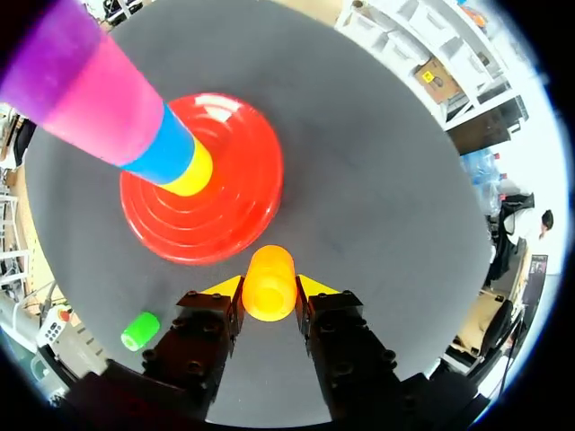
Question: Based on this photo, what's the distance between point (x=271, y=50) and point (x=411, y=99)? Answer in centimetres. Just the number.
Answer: 22.6

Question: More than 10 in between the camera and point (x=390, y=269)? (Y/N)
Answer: N

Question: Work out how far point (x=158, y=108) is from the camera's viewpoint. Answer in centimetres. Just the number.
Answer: 6.6

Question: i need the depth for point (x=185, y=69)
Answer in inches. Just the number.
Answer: 7.0

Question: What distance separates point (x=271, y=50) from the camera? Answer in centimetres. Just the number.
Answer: 18.9

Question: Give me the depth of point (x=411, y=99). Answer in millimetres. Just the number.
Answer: 207

